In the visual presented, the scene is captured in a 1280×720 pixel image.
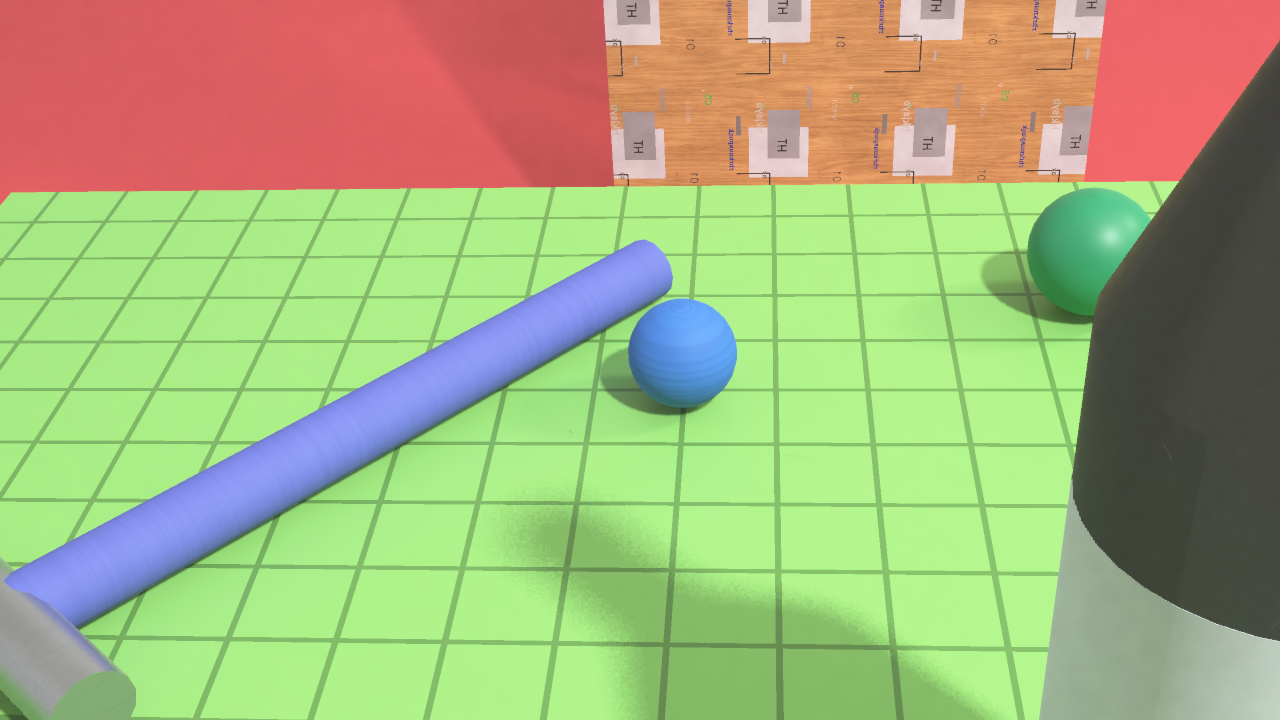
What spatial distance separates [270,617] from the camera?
1.631 ft

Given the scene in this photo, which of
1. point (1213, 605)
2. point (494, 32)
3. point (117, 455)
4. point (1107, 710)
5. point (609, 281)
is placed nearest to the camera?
point (1213, 605)

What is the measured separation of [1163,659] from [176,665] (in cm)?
31.3

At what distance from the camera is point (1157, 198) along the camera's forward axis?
70.1cm

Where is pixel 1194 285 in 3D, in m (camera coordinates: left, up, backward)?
(-0.088, 0.012, -0.250)

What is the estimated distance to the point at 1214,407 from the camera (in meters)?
0.247

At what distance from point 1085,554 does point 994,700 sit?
18.0cm

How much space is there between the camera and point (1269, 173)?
240 mm

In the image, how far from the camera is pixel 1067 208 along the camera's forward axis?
601 mm

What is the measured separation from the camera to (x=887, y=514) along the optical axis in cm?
52.6

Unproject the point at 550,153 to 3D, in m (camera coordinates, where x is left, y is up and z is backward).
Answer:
(0.135, 0.312, -2.386)

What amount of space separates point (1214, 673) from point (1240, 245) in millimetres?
75

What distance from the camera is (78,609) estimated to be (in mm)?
484

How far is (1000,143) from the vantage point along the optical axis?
183.9cm

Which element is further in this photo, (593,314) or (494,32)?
(494,32)

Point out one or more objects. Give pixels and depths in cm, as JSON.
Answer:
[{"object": "ball", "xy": [1082, 245], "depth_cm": 59.3}]

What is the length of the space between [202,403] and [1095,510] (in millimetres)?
403

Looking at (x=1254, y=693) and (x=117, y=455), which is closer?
(x=1254, y=693)
